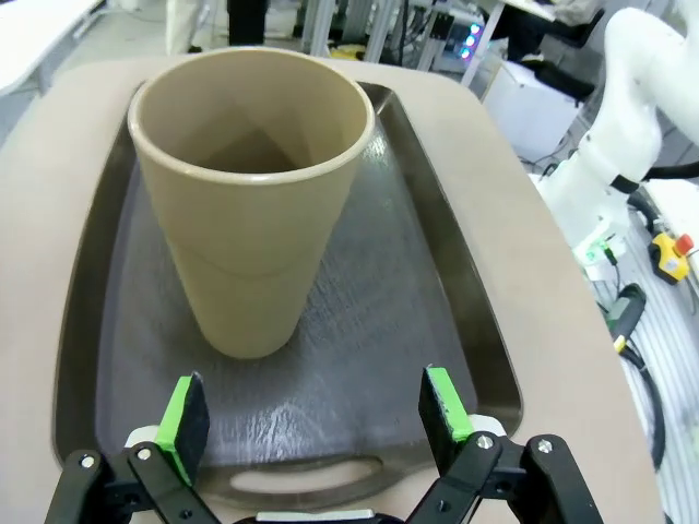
How far is it from the brown cup @ (252,197) over to the dark tray @ (97,326), in cm? Leave out the unit.

18.9

Can you tell how far the brown cup @ (252,197) is from the camera, in cm? Leave out the unit.

11.0

Please determine how far apart pixel (570,359) and pixel (549,278) are. Report lengths in cm. Leave out the unit.

8.3

Between pixel (549,278) and the dark tray @ (97,326), which is further from where the shot was taken?

pixel (549,278)

From the camera, how far is pixel (163,123), in cm? Leave out the unit.

14.3

which one closer to camera, pixel (673,266) or pixel (570,359)?

pixel (570,359)

